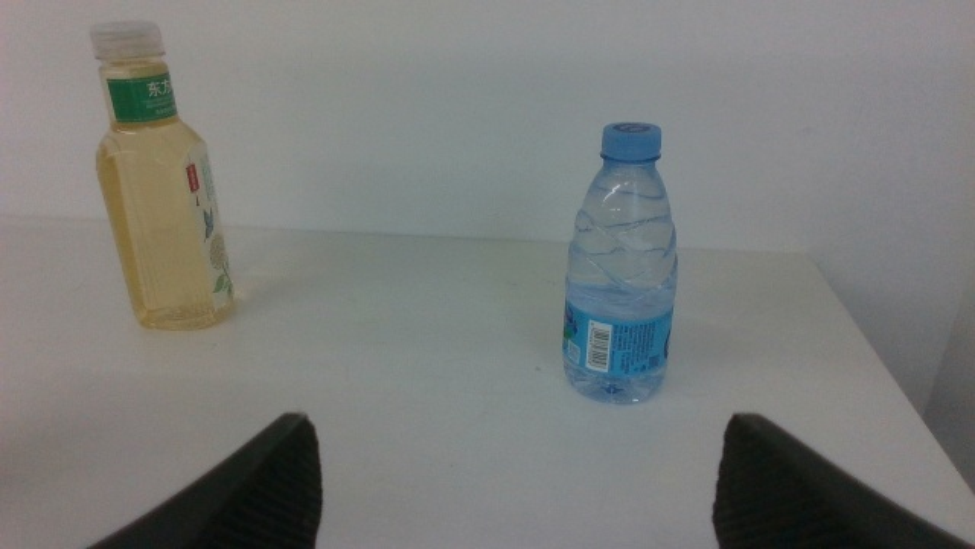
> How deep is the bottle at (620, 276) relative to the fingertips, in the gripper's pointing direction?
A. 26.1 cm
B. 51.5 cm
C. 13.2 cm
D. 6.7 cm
A. 26.1 cm
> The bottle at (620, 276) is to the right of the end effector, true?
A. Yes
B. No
A. Yes
